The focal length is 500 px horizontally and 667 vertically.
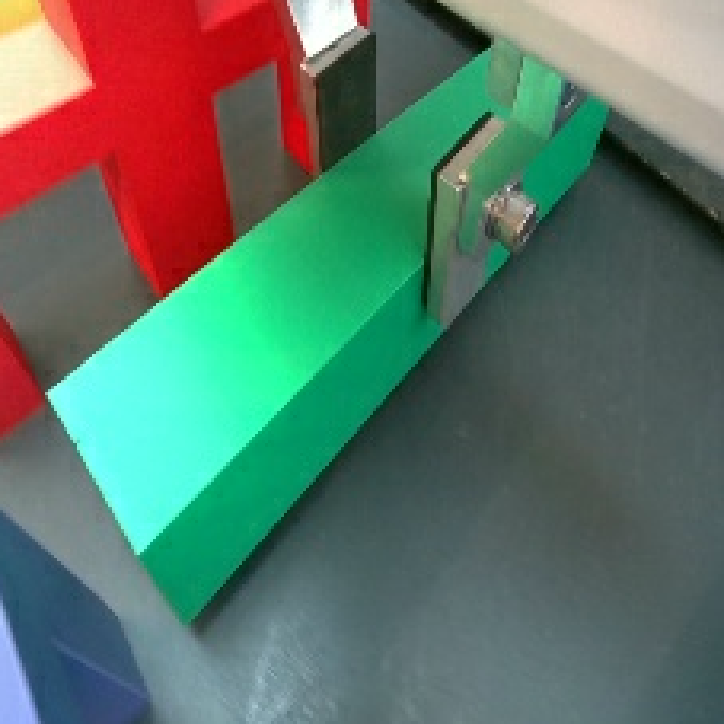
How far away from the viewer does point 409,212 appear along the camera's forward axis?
0.477 ft

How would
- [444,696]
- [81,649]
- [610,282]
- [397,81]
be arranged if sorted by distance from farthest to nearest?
1. [397,81]
2. [610,282]
3. [444,696]
4. [81,649]

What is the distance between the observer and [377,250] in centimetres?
13.8

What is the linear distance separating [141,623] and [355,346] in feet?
0.257

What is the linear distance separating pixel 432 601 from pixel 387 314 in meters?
0.060

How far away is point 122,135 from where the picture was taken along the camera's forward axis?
13.1 cm

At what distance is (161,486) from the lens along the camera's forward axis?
4.13 inches

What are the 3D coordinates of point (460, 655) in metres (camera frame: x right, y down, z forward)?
(0.026, 0.058, 0.132)

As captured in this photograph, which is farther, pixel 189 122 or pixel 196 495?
pixel 189 122

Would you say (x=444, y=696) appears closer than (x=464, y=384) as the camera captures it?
Yes

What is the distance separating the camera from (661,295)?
0.619ft

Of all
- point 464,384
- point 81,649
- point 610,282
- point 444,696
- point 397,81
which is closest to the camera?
point 81,649

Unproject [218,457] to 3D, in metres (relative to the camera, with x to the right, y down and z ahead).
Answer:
(-0.031, 0.015, 0.108)

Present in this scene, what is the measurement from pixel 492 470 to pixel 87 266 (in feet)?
0.504

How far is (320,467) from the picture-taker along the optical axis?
5.70 inches

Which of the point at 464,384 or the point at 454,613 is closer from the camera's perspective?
the point at 454,613

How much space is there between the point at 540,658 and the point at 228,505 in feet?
0.285

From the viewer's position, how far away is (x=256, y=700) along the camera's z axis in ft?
0.411

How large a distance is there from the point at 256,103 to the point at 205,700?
185 mm

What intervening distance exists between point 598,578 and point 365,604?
0.219 ft

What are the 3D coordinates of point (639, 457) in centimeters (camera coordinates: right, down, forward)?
(8.9, 2.3, 15.9)

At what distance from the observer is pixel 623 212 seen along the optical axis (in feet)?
0.682

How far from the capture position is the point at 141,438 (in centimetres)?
10.9
